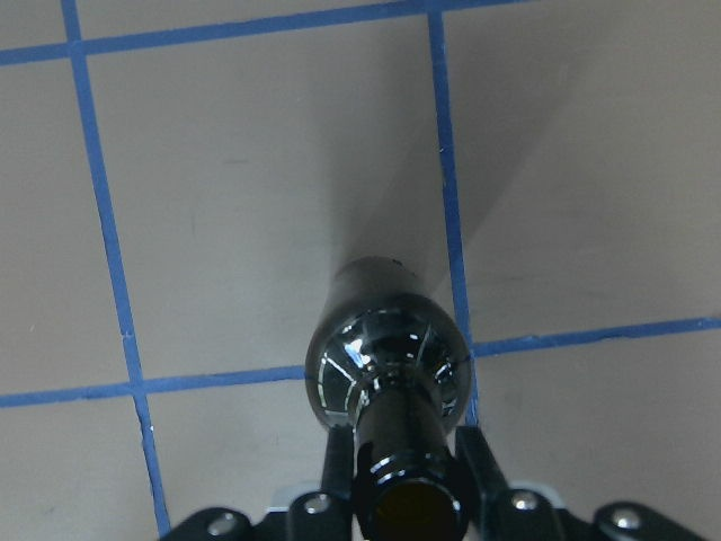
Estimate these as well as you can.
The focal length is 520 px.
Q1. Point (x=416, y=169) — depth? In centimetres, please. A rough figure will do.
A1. 36 cm

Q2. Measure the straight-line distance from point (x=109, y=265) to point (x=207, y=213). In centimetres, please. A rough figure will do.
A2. 8 cm

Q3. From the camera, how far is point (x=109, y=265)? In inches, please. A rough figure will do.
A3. 15 in

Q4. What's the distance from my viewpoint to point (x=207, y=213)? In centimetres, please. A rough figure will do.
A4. 37 cm

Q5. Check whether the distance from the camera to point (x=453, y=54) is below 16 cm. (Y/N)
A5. N

